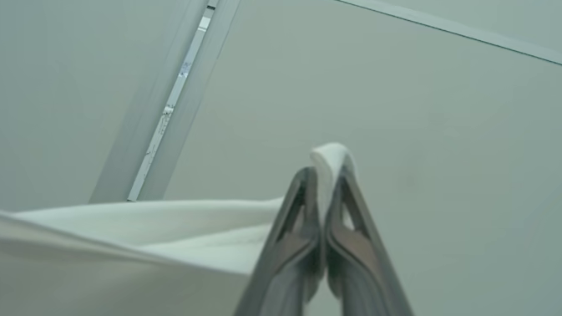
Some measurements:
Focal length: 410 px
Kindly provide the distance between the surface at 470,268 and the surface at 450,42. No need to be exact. 26 cm
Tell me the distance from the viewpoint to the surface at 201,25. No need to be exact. 49 cm
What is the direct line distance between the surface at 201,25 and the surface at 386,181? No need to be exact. 28 cm
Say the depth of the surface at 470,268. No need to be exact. 42 cm
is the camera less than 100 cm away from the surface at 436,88 yes
